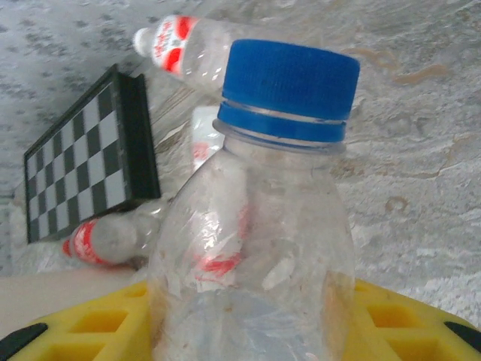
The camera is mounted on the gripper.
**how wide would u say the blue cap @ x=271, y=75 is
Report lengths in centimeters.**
Approximately 2.0 centimeters

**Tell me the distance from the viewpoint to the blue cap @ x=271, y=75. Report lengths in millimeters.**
Approximately 65 millimeters

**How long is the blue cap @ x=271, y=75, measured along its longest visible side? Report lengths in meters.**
Approximately 0.032 meters

